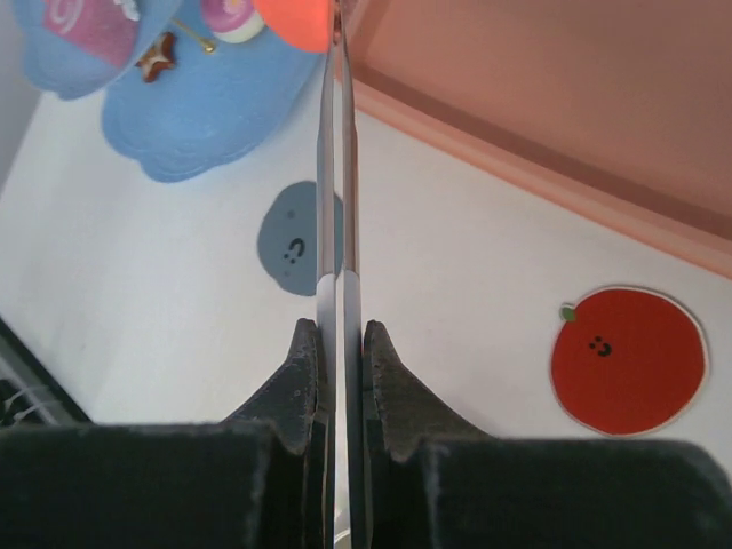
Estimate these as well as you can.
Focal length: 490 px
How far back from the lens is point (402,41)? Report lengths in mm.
351
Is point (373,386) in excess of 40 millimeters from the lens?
yes
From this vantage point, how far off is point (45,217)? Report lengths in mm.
532
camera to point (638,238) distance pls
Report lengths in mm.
290
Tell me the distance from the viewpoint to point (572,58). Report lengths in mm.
302
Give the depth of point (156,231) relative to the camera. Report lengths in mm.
459
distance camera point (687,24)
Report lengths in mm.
277
